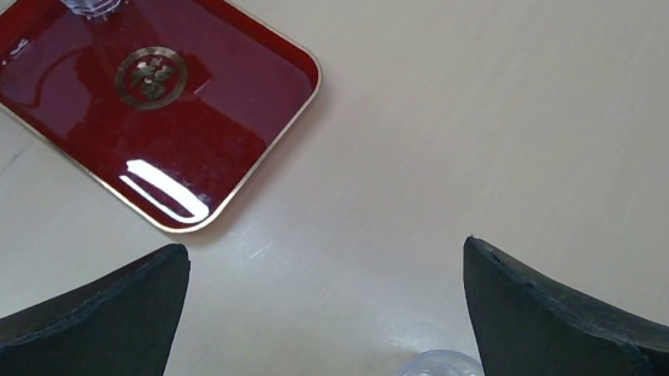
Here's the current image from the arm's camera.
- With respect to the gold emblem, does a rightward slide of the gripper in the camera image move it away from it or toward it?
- away from it
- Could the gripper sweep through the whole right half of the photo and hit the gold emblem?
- no
